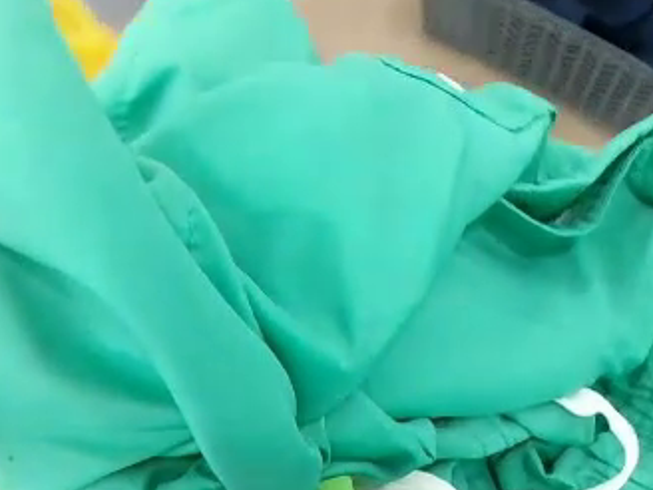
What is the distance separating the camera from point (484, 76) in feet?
2.202

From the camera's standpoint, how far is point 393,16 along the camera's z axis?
696 millimetres

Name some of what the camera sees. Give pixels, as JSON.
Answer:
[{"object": "shorts", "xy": [329, 263]}]

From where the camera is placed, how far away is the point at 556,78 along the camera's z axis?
0.614m

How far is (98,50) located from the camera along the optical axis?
0.662 metres

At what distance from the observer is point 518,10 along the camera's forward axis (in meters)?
0.554
